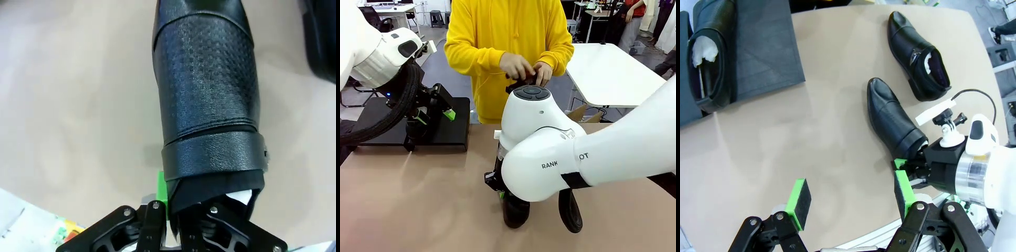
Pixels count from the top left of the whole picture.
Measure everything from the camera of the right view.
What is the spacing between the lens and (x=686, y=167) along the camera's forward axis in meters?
0.336

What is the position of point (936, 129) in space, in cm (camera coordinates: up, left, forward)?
(-0.3, -25.3, 51.3)

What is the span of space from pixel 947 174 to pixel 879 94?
237 mm

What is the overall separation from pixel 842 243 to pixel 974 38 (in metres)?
0.861

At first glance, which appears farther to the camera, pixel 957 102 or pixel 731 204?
pixel 957 102

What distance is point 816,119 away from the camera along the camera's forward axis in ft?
1.404

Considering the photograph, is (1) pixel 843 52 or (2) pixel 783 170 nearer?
(2) pixel 783 170

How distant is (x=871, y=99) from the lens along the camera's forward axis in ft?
1.402

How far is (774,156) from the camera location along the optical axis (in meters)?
0.400

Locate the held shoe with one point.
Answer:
[892, 118]

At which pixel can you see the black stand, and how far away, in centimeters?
(764, 48), 32.4 centimeters

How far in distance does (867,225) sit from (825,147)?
0.229m

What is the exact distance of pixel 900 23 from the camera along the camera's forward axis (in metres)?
0.456

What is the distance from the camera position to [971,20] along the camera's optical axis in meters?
0.605

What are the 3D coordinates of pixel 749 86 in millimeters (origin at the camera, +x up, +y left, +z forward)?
(84, 193, 331)

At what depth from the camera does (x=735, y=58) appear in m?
0.309

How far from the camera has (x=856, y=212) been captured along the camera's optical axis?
442 millimetres

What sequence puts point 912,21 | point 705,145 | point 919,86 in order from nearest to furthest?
point 705,145 < point 919,86 < point 912,21

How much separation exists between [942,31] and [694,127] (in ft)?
2.601
